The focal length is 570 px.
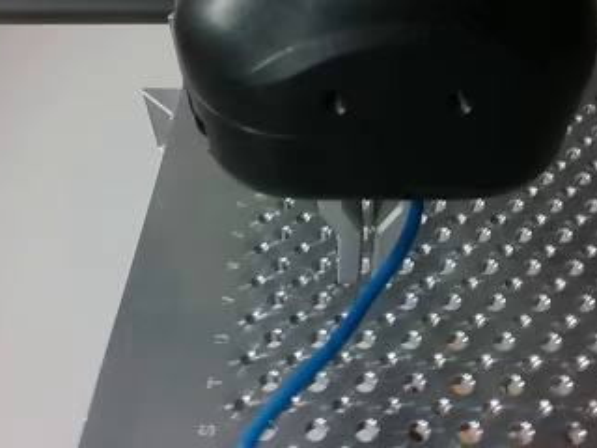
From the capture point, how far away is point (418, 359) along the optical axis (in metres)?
0.239

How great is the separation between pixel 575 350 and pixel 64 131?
1.130 ft

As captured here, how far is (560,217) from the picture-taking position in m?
0.286

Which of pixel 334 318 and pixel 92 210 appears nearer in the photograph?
pixel 334 318

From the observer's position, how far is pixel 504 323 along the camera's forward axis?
0.812ft

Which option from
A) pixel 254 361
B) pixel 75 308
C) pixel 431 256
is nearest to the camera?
pixel 254 361

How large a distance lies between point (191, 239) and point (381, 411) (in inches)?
4.99

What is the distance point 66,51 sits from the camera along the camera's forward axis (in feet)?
1.561

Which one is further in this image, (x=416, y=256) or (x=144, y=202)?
(x=144, y=202)

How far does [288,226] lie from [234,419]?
10.2cm

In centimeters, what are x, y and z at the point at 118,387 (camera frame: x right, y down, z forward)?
(-7.5, 6.8, 23.8)

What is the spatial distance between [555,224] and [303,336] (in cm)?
14.2

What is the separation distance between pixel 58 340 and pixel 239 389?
11.2 cm

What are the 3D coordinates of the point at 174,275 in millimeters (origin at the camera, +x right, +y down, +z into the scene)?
(-59, 25, 274)

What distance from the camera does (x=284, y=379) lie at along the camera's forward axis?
0.236 meters

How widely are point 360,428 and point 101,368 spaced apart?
0.112 m

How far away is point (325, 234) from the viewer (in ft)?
0.939

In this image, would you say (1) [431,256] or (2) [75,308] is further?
(2) [75,308]

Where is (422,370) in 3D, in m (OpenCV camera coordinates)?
(0.052, 0.062, 0.235)

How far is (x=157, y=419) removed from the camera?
22.8 cm

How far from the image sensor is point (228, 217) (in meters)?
0.296

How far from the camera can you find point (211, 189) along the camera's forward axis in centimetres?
31.0

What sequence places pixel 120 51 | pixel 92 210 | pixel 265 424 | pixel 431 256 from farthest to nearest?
1. pixel 120 51
2. pixel 92 210
3. pixel 431 256
4. pixel 265 424
